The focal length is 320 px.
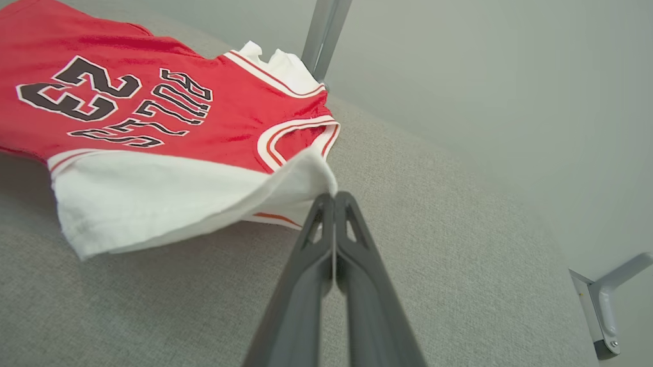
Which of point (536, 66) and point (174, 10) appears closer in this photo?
point (536, 66)

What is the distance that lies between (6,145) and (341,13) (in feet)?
2.196

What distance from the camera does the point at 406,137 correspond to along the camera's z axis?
49.1 centimetres

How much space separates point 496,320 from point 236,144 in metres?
0.301

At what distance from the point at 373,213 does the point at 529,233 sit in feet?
0.807

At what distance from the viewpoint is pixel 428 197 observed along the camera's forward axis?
15.19 inches

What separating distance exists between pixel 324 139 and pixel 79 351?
0.288m

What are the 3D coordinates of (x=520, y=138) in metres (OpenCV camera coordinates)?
(0.460, -0.107, 0.743)

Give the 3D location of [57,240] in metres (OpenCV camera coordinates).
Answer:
(-0.188, 0.040, 0.214)

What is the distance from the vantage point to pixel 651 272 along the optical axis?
825 millimetres

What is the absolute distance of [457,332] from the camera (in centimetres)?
26.9

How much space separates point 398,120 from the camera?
81.9 centimetres

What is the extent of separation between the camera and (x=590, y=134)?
68.5cm

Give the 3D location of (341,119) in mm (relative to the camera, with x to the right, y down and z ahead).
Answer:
(21, -92, 450)

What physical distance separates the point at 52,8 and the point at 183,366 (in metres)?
0.462

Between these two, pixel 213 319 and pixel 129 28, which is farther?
pixel 129 28

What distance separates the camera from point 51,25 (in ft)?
1.144

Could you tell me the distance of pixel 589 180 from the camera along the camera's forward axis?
74.4 centimetres

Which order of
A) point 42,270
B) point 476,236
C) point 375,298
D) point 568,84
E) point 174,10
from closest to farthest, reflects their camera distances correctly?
point 375,298 → point 42,270 → point 476,236 → point 568,84 → point 174,10

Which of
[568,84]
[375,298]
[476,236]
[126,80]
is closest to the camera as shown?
[375,298]

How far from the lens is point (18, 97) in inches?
10.51

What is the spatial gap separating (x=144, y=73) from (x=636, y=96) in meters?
0.877
